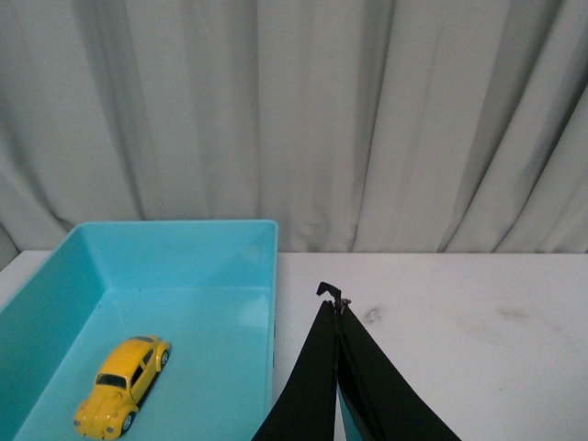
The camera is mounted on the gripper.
- Depth order question: does point column 328, row 219 come after point column 238, row 99 going away from the camera? Write 1 for yes and 0 for no.
- 1
- From this vantage point, how far off is point column 241, row 248? Answer in a sentence.
- From where the picture was taken, point column 241, row 248 is about 17.9 inches away.
- How far away from the viewer does point column 310, row 40 sit? Tell me briefly.
- The camera depth at point column 310, row 40 is 14.5 inches.
- distance from camera to point column 538, row 209? Answer in a sentence.
- The camera sees point column 538, row 209 at a depth of 20.0 inches.
- What is the Euclidean distance between point column 241, row 248 and point column 538, row 209? Answer in a sentence.
- In the real scene, point column 241, row 248 and point column 538, row 209 are separated by 16.3 inches, point to point.
- what is distance of point column 25, row 126 to the camera
Tell me briefly.
- The depth of point column 25, row 126 is 16.8 inches.
- Report the depth value at point column 371, row 185. Answer in a sentence.
- From the look of it, point column 371, row 185 is 18.6 inches from the camera.
